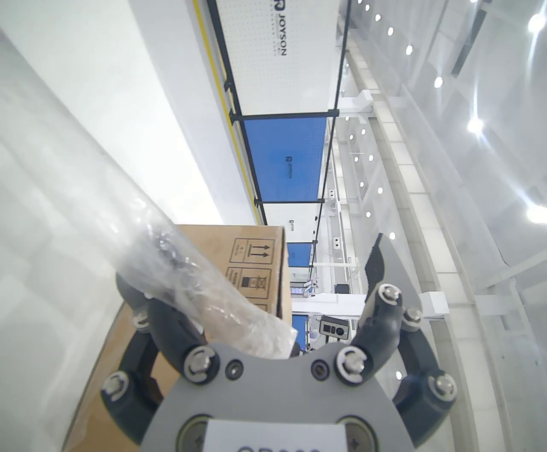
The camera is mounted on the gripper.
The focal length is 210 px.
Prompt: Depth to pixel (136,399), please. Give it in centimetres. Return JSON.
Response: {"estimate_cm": 6}

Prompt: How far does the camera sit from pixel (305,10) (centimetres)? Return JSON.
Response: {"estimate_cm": 147}

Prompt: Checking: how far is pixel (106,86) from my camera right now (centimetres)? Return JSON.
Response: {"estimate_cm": 19}

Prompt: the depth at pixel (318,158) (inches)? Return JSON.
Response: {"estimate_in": 102}

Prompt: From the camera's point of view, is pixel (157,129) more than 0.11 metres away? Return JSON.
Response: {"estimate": true}

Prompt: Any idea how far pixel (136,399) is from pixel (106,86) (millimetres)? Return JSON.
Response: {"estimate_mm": 259}

